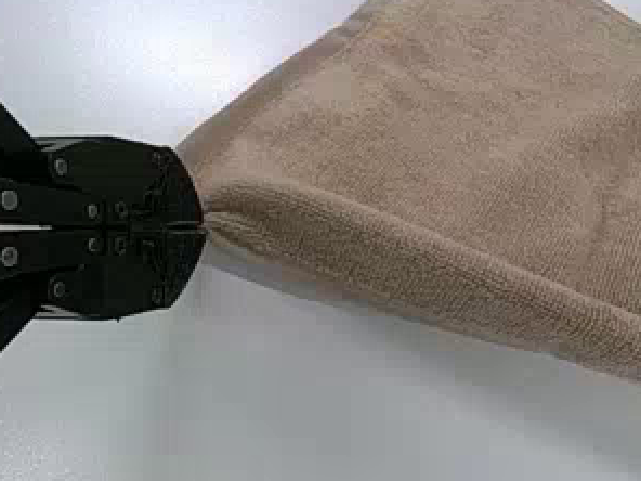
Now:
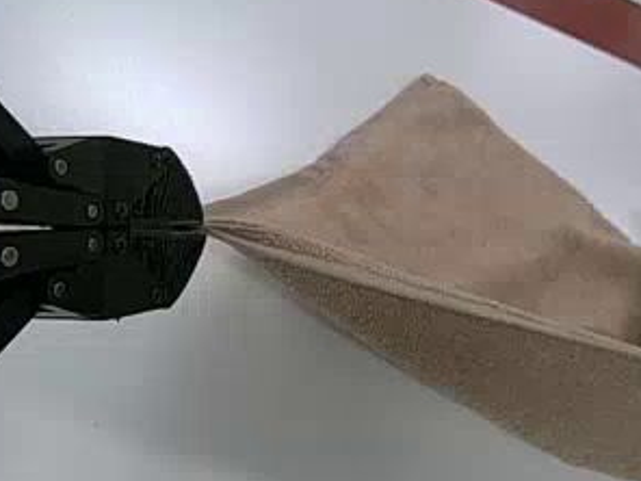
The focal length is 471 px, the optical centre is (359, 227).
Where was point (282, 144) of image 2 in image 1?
[291, 15]
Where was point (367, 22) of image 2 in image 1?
out of view
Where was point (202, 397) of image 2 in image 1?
[209, 290]
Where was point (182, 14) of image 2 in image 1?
out of view
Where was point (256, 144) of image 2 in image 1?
[261, 16]
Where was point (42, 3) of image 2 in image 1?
out of view
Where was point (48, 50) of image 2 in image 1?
out of view
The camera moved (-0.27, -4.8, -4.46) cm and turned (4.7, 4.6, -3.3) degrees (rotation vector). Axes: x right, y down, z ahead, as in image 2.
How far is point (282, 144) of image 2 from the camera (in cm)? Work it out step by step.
Match in image 1: (291, 15)
Lens distortion: small
Without the rotation = (291, 15) rotated by (-4.7, -4.6, 3.3) degrees = (266, 53)
Parallax in y = 53 − 144 = -91 px
Pixels from centre = 53 − 227 = -174 px
Depth = (focal length × move down − pixels from centre × move ahead) / parallax = (471 × (-4.8) − (-174) × (-4.46)) / (-91) = (-2260.8 − 776.04) / (-91) = -3036.84 / (-91) = 33.4 cm
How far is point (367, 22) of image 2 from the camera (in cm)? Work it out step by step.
Match in image 1: out of view, so can't triangulate
Depth ≈ 42.4 cm
